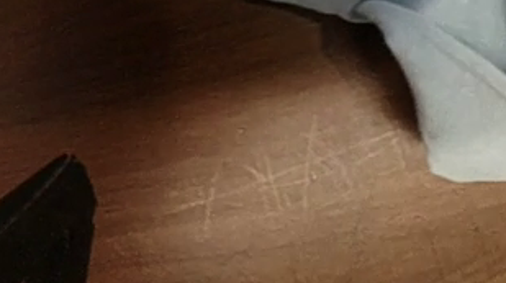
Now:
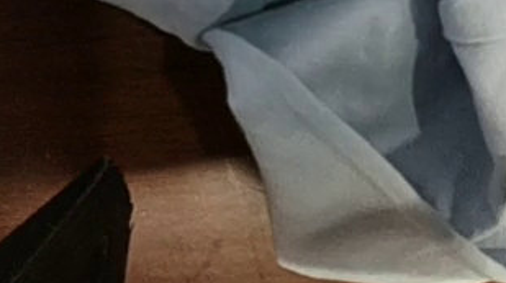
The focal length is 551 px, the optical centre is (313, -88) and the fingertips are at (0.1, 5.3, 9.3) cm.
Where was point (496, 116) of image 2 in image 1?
out of view
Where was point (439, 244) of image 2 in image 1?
out of view
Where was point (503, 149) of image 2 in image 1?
out of view
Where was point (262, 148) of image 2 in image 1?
[415, 72]
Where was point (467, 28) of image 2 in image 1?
out of view
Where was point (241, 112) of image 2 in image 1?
[398, 49]
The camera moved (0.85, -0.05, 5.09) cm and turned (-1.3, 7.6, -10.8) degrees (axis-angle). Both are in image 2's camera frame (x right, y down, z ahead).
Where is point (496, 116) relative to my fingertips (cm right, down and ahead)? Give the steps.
Match in image 1: out of view, so can't triangulate
Depth by eye ~ 9.7 cm
Right of the camera ~ 3.5 cm
Down from the camera ~ 3.9 cm
Offset = (right, down, depth) - fingertips = (3.5, 3.9, 9.7) - (0.1, 5.3, 9.3) = (3.4, -1.4, 0.4) cm
Between the fingers? maybe
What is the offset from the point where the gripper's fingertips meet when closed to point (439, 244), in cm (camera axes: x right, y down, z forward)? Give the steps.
Match in image 1: out of view, so can't triangulate
Depth by eye ~ 9.8 cm
Right of the camera ~ 2.6 cm
Down from the camera ~ 6.9 cm
Offset = (right, down, depth) - fingertips = (2.6, 6.9, 9.8) - (0.1, 5.3, 9.3) = (2.5, 1.6, 0.5) cm
Between the fingers? maybe
